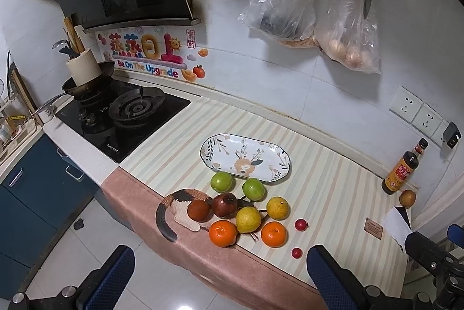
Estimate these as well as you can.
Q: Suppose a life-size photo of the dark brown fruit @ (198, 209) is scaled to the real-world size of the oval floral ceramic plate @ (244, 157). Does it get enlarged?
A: yes
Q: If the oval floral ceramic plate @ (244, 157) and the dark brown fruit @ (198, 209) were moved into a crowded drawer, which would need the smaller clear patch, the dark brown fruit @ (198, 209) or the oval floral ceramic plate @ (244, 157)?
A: the dark brown fruit
